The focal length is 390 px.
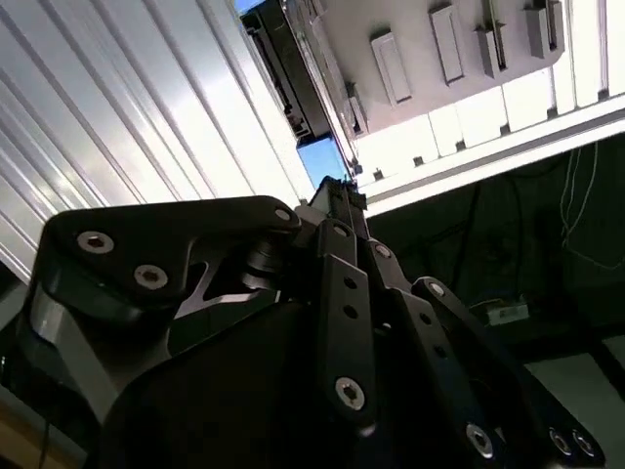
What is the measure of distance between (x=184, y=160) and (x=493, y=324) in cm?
154.2

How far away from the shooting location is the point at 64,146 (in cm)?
37.6

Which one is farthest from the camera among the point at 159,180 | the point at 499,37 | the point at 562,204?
the point at 562,204

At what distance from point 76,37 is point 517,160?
0.403 metres

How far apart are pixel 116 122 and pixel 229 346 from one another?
1.171 ft

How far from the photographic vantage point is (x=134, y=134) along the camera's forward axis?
366 millimetres

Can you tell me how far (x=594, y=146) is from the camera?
117.1 centimetres

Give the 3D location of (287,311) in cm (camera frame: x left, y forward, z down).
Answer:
(0.5, 8.7, 1.8)

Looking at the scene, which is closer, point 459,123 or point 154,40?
point 154,40

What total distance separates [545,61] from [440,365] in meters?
0.320

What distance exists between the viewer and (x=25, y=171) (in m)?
0.395

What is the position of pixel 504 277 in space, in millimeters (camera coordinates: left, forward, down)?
(-721, 1433, 166)

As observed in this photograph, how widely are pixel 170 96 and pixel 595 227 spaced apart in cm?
147.4

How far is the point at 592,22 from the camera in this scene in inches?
11.64

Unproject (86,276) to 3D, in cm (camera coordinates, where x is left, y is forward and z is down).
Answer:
(3.9, 6.7, 0.8)

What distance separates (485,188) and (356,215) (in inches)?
48.56

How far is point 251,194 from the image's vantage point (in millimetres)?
396

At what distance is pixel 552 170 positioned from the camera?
121.2 cm

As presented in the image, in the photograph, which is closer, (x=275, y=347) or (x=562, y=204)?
(x=275, y=347)

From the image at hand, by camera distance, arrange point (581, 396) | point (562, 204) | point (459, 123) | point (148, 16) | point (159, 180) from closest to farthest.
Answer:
point (148, 16)
point (459, 123)
point (159, 180)
point (562, 204)
point (581, 396)

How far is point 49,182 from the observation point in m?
0.400

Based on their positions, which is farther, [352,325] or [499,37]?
[499,37]

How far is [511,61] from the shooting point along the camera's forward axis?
30.4 centimetres
